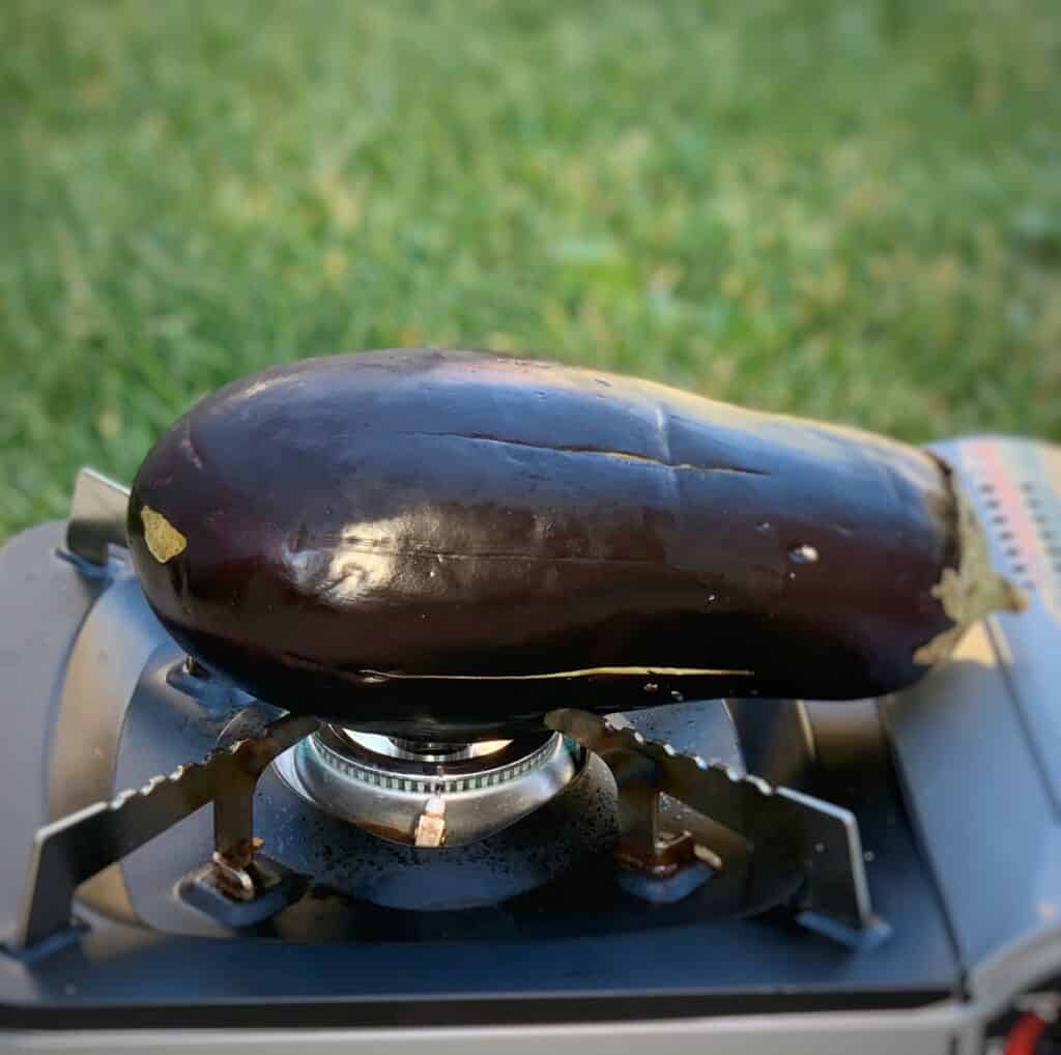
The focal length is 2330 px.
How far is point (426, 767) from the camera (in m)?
0.618
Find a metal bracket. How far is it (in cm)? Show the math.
Pixel: (740, 811)
Endpoints: (545, 722), (886, 927)
Size in the image = √((886 - 545)² + (927 - 722)²) = 398 px
Physical size ≈ 9.9 cm
Distance = focal length · physical size / size in the image = 2330 · 9.9 / 398 = 58.0 cm
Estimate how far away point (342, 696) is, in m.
0.577
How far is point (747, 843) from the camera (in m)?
0.607
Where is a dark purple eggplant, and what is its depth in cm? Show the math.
Pixel: (542, 547)
Endpoints: (128, 522), (1020, 599)
Size in the image = √((1020 - 128)² + (599 - 522)²) = 895 px
Physical size ≈ 22.2 cm
Distance = focal length · physical size / size in the image = 2330 · 22.2 / 895 = 57.8 cm
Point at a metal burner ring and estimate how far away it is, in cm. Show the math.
Pixel: (429, 783)
Endpoints: (282, 779), (567, 783)
Size in the image = √((567 - 282)² + (783 - 779)²) = 285 px
Physical size ≈ 7.6 cm
Distance = focal length · physical size / size in the image = 2330 · 7.6 / 285 = 62.1 cm
